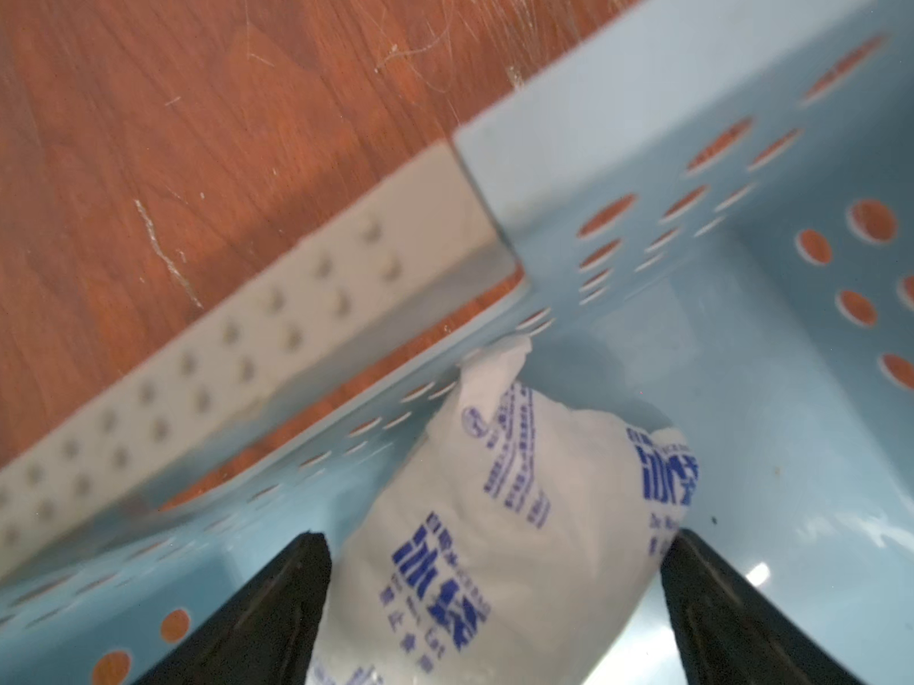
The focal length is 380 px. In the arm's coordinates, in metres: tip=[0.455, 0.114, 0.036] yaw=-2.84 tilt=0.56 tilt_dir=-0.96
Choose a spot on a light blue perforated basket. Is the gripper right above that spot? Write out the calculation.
Light blue perforated basket: pixel (794, 381)
Where the gripper would land: (498, 555)
Offset right in the image ≈ 0.077 m
Offset up in the image ≈ 0.040 m
Image right, in the arm's axes = (cos(yaw), sin(yaw)) = (cos(-2.84), sin(-2.84)) = (-0.955, -0.297)
Image up, in the arm's axes = (-sin(yaw), cos(yaw)) = (0.297, -0.955)
Move = offset right × image right + offset up × image up = 0.077 × (-0.955, -0.297) + 0.040 × (0.297, -0.955) = (-0.062, -0.061) m
New position = tip + move = (0.455, 0.114) + (-0.062, -0.061) = (0.393, 0.053) m
Distance to move = √((-0.062)² + (-0.061)²) = 0.087 m
Lined up (within 0.02 m)? 0.087 ≥ 0.02, so no
